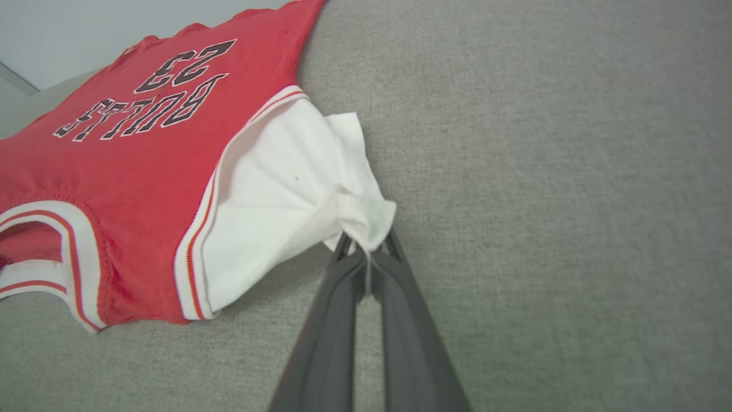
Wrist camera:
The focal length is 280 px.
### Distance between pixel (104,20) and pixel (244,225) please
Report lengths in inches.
29.9 in

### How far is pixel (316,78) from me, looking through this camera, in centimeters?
21.6 cm

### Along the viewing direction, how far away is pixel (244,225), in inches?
5.7 in

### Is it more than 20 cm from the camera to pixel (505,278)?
no

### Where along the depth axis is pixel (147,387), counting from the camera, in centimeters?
13.4 cm

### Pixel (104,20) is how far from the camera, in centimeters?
55.7 cm

